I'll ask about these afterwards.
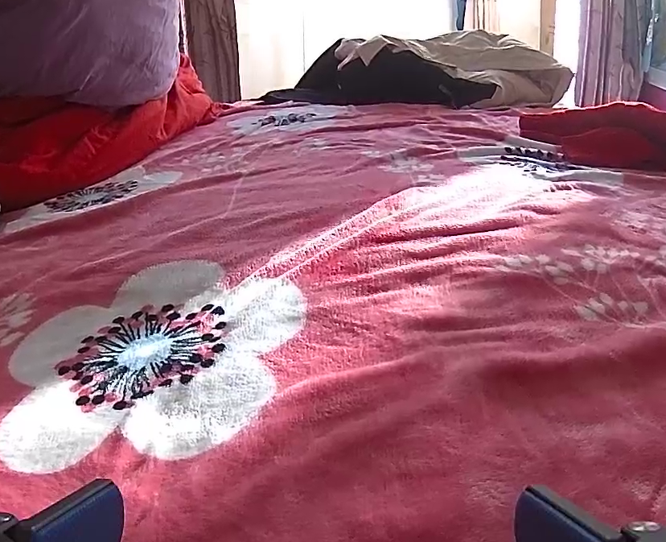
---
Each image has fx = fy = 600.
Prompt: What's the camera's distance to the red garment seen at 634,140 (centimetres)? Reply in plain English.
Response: 78.1 cm, roughly.

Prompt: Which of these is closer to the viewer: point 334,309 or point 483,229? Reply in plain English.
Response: Point 334,309 is in front.

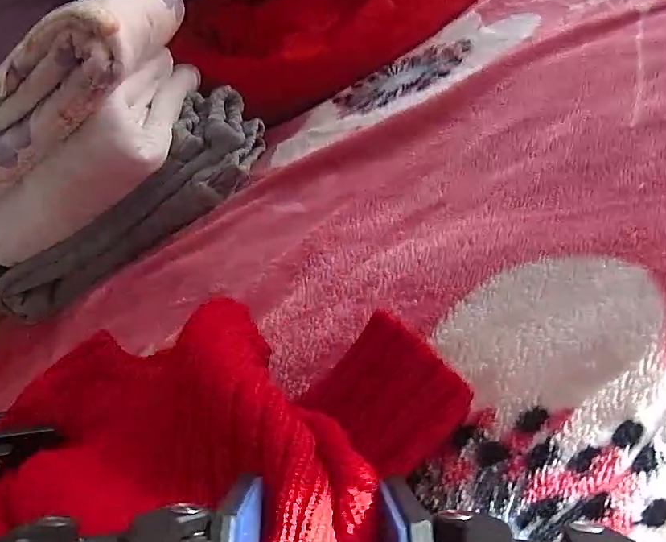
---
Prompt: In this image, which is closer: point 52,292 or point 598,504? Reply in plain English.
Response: Point 598,504.

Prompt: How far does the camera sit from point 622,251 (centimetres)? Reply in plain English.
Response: Close to 20.2 cm.

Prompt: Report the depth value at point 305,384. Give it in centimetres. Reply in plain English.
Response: That's 24.2 cm.

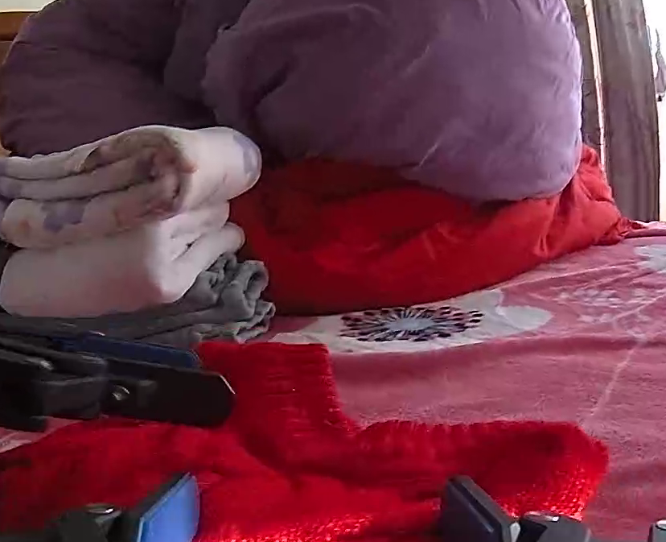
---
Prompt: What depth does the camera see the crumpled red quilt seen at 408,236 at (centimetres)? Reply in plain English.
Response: Its depth is about 58.8 cm.

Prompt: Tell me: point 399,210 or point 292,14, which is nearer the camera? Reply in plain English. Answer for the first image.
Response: Closer: point 399,210

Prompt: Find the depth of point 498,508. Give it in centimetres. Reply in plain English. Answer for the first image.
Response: Maybe 26.4 cm.

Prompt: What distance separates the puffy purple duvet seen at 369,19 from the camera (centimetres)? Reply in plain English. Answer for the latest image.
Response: It's roughly 53.6 cm from the lens.

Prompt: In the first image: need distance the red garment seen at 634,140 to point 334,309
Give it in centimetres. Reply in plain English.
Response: About 60.3 cm apart.

